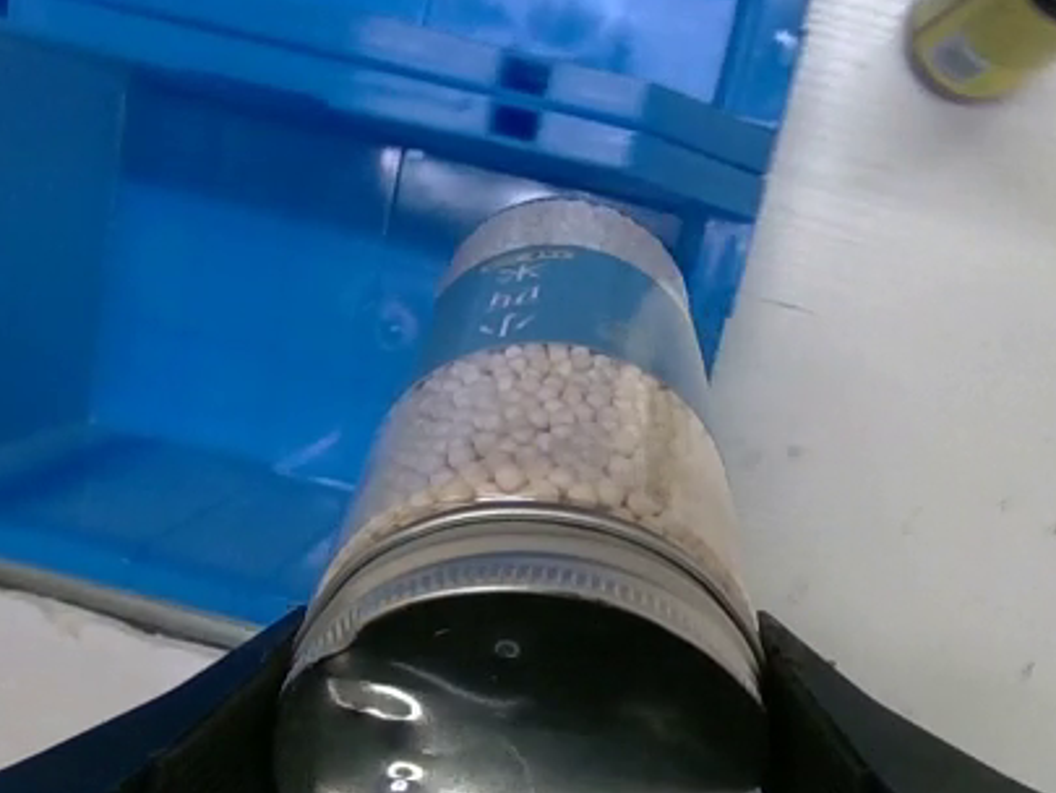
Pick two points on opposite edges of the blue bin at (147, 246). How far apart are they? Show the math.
Real size ≈ 15.0 cm
Edges: (188, 604), (311, 54)
Apparent size = sqrt((311 - 188)^2 + (604 - 54)^2) = 564 px
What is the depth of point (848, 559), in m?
0.380
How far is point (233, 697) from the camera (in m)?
0.108
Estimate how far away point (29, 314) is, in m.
0.338
